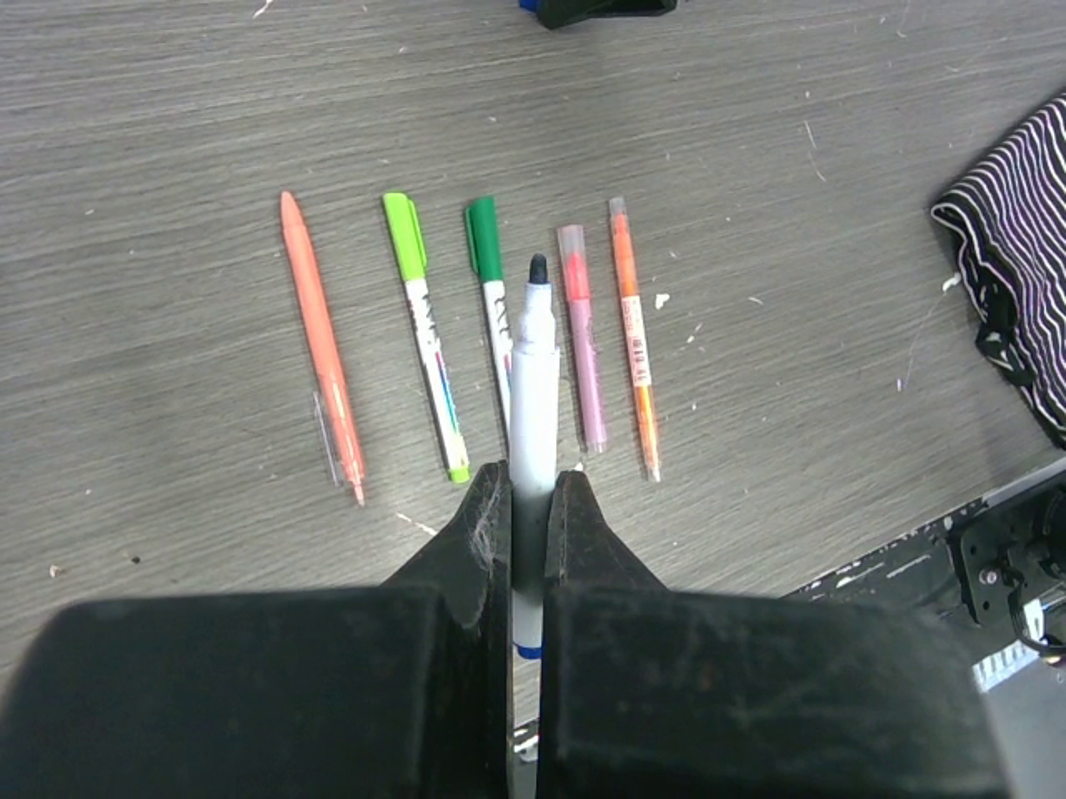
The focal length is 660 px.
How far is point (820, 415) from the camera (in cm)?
40.3
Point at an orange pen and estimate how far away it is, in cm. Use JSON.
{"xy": [297, 242], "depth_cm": 29.1}
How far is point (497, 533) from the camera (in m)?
0.102
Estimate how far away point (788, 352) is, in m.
0.395
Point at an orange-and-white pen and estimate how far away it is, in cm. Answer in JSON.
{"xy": [620, 220], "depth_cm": 34.8}
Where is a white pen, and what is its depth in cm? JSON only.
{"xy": [535, 362], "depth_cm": 11.7}
